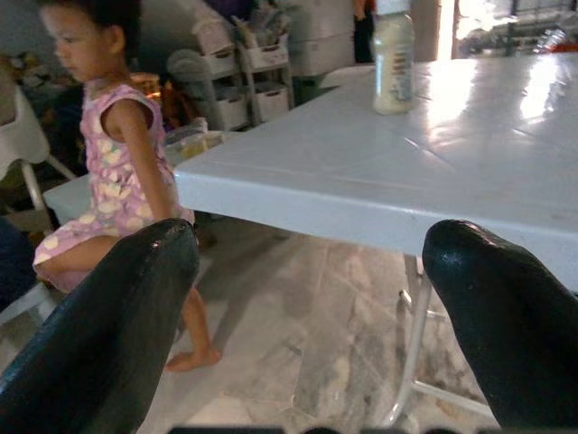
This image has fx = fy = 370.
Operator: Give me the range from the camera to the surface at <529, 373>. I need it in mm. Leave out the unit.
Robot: 66
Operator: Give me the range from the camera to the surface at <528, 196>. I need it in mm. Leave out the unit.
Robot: 265
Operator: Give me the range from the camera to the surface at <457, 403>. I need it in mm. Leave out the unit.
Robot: 755
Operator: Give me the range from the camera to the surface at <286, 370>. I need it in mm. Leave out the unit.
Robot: 1050
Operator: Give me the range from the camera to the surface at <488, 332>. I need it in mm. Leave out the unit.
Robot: 77
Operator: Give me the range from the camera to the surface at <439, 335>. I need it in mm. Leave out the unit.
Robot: 1056
